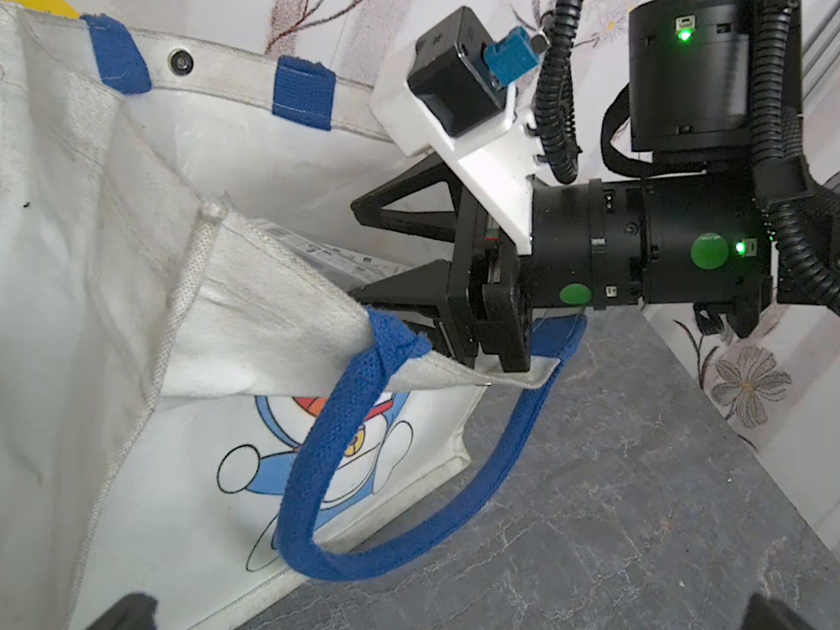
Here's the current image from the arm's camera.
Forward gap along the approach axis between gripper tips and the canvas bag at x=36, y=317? About 140 mm
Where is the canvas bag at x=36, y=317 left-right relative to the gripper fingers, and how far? 165 mm to the left
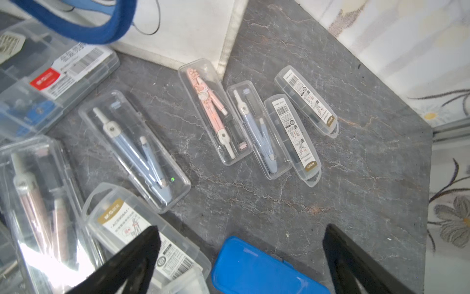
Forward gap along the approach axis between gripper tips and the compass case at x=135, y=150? About 108 mm
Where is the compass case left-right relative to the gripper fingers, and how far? 124 mm to the left
